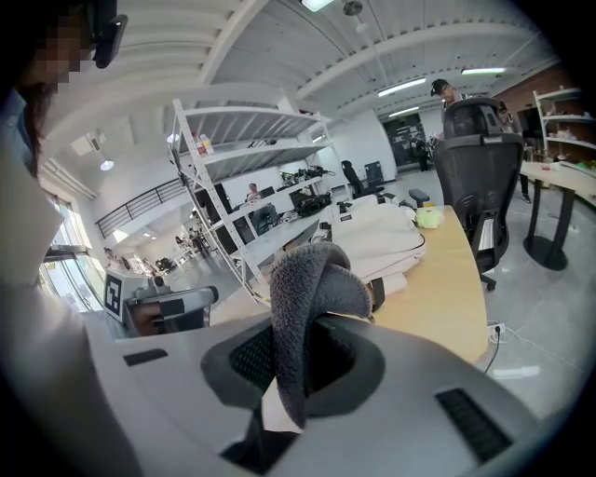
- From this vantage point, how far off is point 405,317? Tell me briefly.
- Close to 21 cm.
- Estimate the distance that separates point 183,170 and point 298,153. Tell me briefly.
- Somewhere around 140 cm.
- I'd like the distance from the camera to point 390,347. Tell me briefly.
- It's 5 cm away.
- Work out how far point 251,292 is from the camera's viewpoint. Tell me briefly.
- About 158 cm from the camera.
